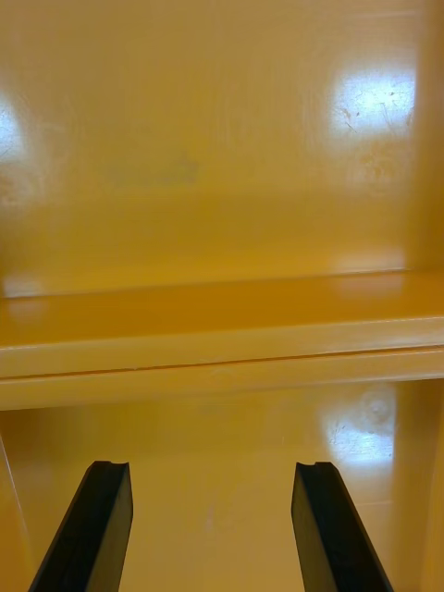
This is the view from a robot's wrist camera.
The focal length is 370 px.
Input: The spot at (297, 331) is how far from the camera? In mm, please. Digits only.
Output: 162
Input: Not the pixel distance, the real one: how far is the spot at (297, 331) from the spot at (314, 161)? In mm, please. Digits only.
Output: 100
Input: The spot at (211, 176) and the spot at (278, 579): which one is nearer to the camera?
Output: spot at (211, 176)
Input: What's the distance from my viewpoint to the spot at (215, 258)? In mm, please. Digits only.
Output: 215
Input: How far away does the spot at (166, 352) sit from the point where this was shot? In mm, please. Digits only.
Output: 162
